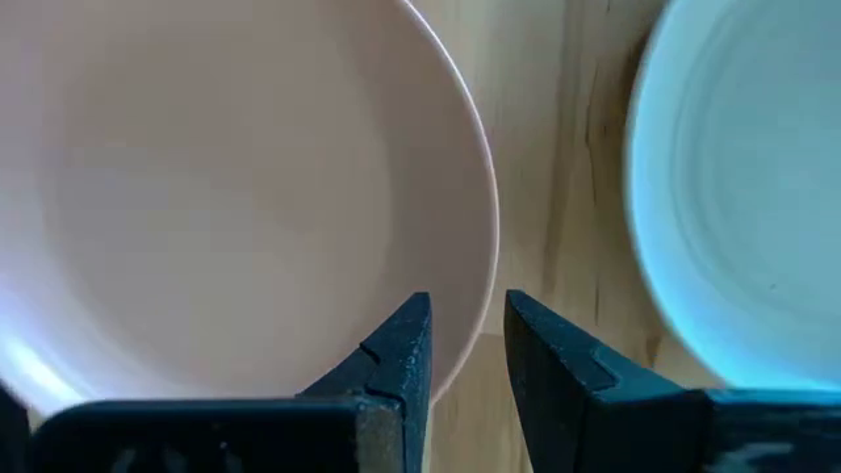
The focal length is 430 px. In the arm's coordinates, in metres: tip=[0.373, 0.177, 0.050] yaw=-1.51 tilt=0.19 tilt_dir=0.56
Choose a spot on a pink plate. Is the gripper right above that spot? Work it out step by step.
Pink plate: pixel (224, 183)
Where the gripper would land: (469, 263)
Offset right in the picture ~ -0.094 m
Offset up in the picture ~ 0.029 m
Picture right, in the arm's axes = (cos(yaw), sin(yaw)) = (cos(-1.51), sin(-1.51)) = (0.061, -0.998)
Picture up, in the arm's axes = (-sin(yaw), cos(yaw)) = (0.998, 0.061)
Move = offset right * picture right + offset up * picture up = -0.094 * (0.061, -0.998) + 0.029 * (0.998, 0.061) = (0.023, 0.096) m
New position = tip + move = (0.373, 0.177) + (0.023, 0.096) = (0.396, 0.273) m
Length of the move = sqrt(0.023**2 + 0.096**2) = 0.099 m
Lined up (within 0.02 m)? 0.099 >= 0.02, so no
